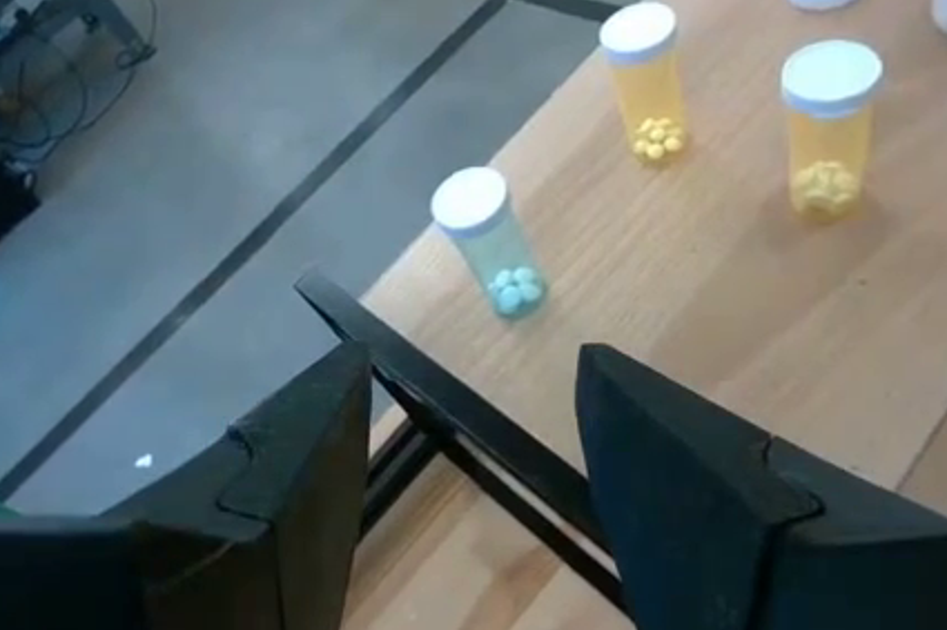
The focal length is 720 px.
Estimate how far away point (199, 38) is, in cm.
271.0
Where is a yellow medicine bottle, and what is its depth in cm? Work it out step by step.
Position in the image: (642, 27)
Edge pixels: (616, 87), (678, 80)
Size in the image = √((678 − 616)² + (87 − 80)²) = 62 px
True size ≈ 2.3 cm
Distance from the camera = focal length × true size / size in the image = 720 × 2.3 / 62 = 26.7 cm
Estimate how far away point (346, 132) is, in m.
2.044
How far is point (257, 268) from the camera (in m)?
1.866
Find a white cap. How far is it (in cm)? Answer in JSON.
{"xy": [834, 67], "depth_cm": 21.4}
